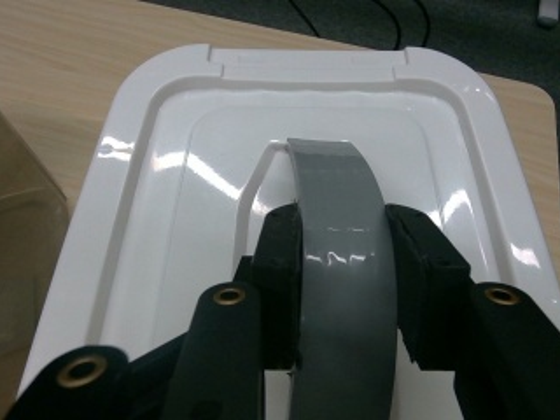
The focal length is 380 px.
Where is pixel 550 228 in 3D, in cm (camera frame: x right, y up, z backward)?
(21.9, -1.5, -29.0)

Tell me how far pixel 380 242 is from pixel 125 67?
36.9 centimetres

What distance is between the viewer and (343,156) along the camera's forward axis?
13.6 centimetres

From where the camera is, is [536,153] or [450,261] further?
[536,153]

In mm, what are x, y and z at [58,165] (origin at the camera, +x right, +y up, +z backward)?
(-182, 37, -329)

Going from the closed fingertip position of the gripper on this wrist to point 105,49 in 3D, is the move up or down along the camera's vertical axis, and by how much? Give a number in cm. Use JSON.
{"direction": "up", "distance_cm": 16.7}

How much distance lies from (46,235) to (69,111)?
0.138m

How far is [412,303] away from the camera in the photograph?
79mm

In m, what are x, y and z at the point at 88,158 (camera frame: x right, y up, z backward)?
(-0.159, 0.043, -0.331)

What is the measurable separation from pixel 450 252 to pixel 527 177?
0.300 m

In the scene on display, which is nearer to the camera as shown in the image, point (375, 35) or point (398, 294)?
point (398, 294)

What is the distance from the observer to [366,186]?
0.378ft

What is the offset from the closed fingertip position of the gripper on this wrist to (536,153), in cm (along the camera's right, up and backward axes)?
(21.4, 5.8, -21.4)

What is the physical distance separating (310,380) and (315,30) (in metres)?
1.447

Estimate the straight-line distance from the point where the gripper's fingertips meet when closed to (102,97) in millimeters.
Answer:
330

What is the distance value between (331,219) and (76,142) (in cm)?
31.2

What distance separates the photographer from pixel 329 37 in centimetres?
133.9

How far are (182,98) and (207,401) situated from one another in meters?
0.169

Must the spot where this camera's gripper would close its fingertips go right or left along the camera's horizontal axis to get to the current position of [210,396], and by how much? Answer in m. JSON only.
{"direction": "left", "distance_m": 0.027}

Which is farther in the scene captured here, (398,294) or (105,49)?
(105,49)

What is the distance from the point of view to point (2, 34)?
406 mm

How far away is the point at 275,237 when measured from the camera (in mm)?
88

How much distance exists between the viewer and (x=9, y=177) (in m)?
0.233

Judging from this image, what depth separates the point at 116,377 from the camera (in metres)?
0.059

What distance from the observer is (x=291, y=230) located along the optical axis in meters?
0.090

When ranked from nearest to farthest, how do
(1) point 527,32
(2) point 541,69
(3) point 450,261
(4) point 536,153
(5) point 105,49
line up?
(3) point 450,261 → (4) point 536,153 → (5) point 105,49 → (2) point 541,69 → (1) point 527,32

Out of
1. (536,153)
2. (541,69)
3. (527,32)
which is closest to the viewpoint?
(536,153)
